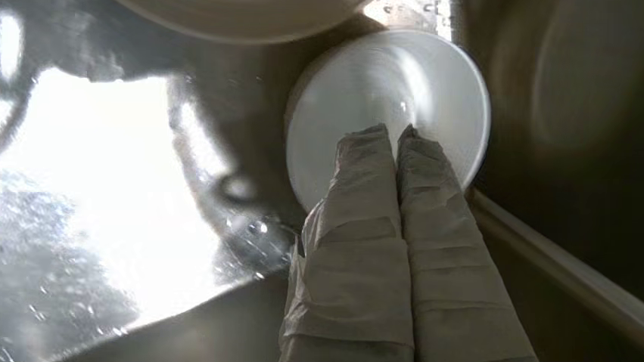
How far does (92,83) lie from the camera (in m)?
0.25

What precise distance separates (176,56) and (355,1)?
0.319 ft

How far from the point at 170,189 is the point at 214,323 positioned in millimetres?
87

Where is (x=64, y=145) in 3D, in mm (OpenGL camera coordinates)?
(-132, 18, -254)

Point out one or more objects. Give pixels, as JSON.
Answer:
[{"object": "bowl", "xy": [387, 91]}]

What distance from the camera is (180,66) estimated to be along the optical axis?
25.9 cm

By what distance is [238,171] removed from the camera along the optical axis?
29.1 centimetres

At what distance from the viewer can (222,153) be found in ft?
0.93

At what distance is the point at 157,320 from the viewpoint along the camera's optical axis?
30.3cm

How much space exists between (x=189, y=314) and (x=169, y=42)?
0.534ft

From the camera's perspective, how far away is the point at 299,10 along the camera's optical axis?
9.95 inches

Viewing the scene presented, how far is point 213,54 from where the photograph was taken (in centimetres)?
26.2

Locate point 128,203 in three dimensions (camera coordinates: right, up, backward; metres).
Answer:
(-0.108, -0.013, -0.275)

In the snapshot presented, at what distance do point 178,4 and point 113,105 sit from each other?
0.06 metres

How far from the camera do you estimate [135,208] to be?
278mm
